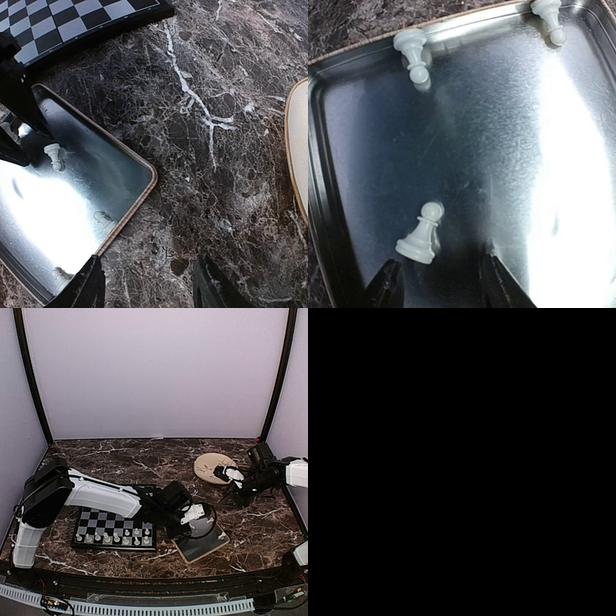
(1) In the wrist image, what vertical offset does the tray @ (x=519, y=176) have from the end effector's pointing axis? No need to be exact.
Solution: 1 inch up
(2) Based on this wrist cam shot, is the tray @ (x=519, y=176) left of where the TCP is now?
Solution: no
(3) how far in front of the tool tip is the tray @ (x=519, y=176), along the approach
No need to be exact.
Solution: 1 inch
